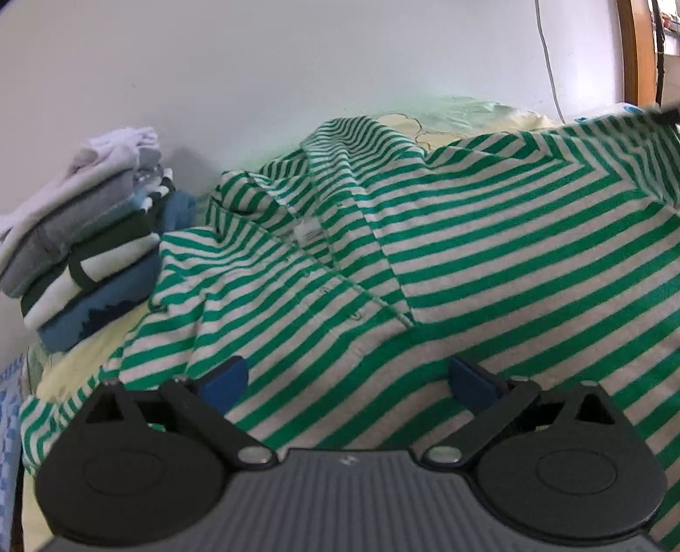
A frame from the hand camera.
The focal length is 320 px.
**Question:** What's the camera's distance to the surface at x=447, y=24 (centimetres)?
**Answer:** Its depth is about 43.4 centimetres.

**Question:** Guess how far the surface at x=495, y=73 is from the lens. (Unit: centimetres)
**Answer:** Estimated at 51.5 centimetres.

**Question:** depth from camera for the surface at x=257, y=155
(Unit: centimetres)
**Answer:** 47.7 centimetres.

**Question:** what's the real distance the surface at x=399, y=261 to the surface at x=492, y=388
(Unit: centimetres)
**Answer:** The distance is about 10.9 centimetres.

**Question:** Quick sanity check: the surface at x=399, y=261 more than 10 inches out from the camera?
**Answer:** no

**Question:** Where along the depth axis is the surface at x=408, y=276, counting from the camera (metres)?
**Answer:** Depth: 0.188 metres.

